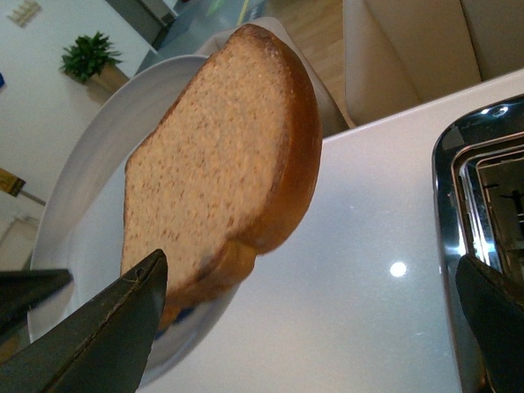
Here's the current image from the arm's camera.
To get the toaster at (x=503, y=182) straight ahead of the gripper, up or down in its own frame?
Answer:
Down
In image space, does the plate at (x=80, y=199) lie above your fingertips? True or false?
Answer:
True
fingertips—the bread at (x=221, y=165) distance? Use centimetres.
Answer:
5.4 cm
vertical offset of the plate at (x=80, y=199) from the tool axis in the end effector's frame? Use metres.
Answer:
Down 0.074 m
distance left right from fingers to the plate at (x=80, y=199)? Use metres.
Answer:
Left 0.163 m
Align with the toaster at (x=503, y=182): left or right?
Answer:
Right
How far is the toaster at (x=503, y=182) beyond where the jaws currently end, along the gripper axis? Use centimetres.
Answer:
15.2 cm
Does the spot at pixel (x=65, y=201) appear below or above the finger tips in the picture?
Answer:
Above
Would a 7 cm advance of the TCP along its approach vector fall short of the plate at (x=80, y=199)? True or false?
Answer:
True
